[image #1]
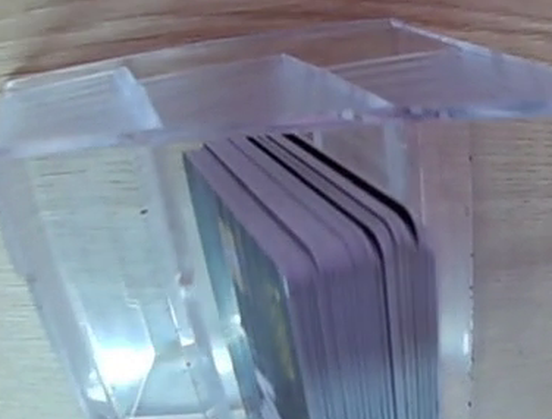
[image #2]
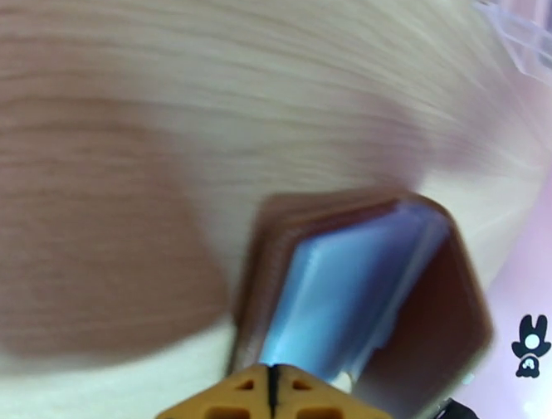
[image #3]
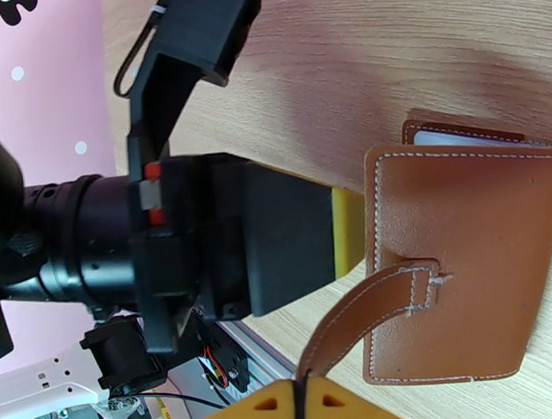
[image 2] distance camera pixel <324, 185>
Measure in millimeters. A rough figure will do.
94
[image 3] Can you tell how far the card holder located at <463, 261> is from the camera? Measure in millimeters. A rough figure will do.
121
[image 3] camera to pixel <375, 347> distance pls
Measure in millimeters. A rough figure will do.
137
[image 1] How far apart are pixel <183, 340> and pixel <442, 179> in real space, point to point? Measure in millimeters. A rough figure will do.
79
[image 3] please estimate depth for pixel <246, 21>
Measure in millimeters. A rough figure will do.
152
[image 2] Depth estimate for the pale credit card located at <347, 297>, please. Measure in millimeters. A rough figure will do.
115
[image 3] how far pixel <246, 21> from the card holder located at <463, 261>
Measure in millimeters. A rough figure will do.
124
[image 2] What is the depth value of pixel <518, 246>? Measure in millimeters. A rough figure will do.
546
